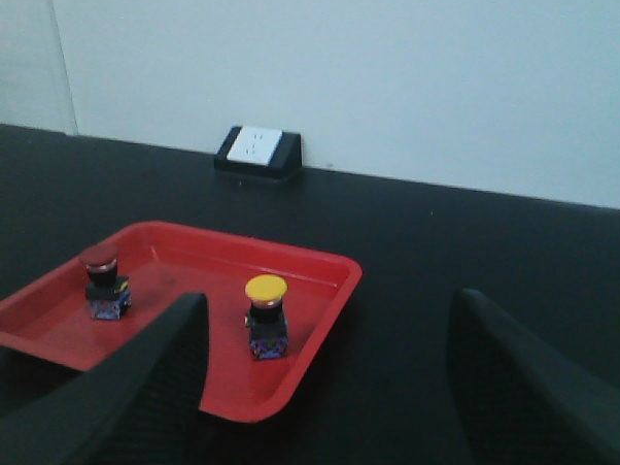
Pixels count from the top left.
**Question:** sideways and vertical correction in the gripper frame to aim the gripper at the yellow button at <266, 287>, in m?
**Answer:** Go 0.05 m to the left and 0.17 m down.

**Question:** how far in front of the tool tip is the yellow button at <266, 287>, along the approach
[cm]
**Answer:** The yellow button at <266, 287>: 31 cm.

